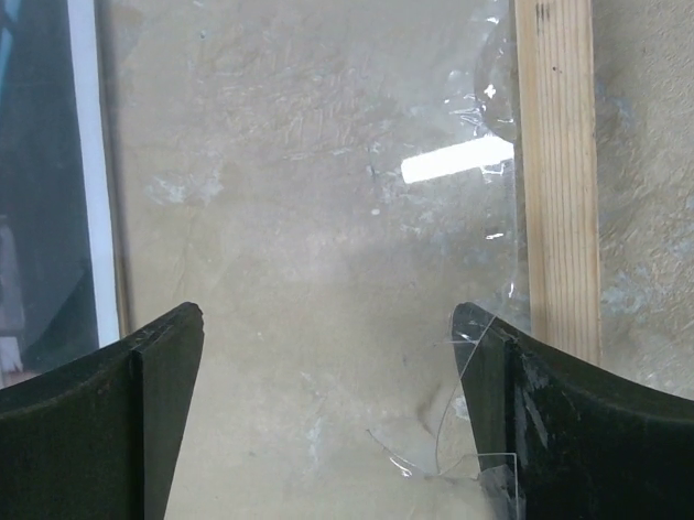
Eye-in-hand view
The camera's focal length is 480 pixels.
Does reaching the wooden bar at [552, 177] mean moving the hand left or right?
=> right
